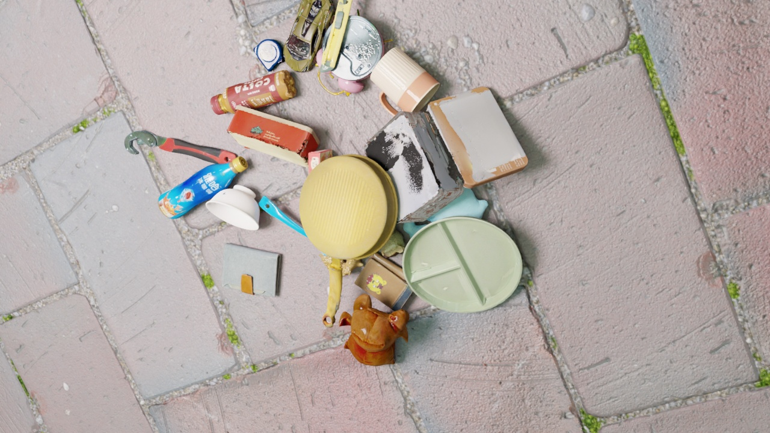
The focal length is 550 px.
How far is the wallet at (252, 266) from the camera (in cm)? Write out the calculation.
Opposite edges: (222, 269), (279, 269)
Physical size ≈ 12.4 cm
Apparent size = 279 − 222 = 57 px
Depth = focal length × physical size ÷ apparent size = 550 × 12.4 ÷ 57 = 119.6 cm
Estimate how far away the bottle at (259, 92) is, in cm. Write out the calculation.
Opposite edges: (211, 107), (294, 81)
Physical size ≈ 17.6 cm
Apparent size = √((294 − 211)² + (107 − 81)²) = 87 px
Depth = focal length × physical size ÷ apparent size = 550 × 17.6 ÷ 87 = 111.3 cm
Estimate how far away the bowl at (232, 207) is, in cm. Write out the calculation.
Opposite edges: (205, 207), (259, 207)
Physical size ≈ 11.3 cm
Apparent size = 259 − 205 = 54 px
Depth = focal length × physical size ÷ apparent size = 550 × 11.3 ÷ 54 = 115.1 cm
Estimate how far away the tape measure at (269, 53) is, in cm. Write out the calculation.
Opposite edges: (259, 42), (278, 65)
Physical size ≈ 6.0 cm
Apparent size = √((278 − 259)² + (65 − 42)²) = 30 px
Depth = focal length × physical size ÷ apparent size = 550 × 6.0 ÷ 30 = 110.0 cm
